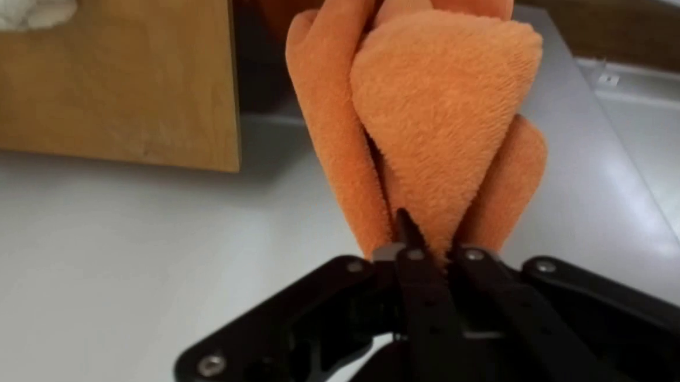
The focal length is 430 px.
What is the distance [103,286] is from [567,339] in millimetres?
626

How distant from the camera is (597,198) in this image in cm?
75.6

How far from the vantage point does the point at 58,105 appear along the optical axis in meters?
0.556

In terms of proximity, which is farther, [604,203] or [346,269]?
[604,203]

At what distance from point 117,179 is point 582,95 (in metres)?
0.930

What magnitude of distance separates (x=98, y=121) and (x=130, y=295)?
239mm

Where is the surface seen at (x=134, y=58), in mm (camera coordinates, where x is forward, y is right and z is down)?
(505, -242, -157)

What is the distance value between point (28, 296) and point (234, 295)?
25.5 centimetres

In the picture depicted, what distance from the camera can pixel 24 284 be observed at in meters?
0.555

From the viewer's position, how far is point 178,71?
0.516 meters

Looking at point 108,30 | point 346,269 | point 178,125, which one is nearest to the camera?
point 346,269

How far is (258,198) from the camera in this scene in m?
0.686

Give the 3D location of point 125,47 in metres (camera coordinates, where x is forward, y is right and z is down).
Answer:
(0.495, -0.248, -0.166)

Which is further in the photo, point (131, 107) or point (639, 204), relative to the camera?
point (639, 204)

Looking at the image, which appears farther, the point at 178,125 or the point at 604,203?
the point at 604,203

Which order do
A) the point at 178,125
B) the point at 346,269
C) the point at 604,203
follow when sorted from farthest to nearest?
the point at 604,203
the point at 178,125
the point at 346,269

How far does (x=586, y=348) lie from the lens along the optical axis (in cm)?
8.2

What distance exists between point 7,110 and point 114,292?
0.914 ft

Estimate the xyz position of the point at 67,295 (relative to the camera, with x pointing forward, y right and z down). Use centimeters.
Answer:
(55.6, -35.5, 13.6)

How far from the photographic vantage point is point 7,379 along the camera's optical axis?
1.598 feet

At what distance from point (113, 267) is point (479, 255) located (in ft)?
1.971

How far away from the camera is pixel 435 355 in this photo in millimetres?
79

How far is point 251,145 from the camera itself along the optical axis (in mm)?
743
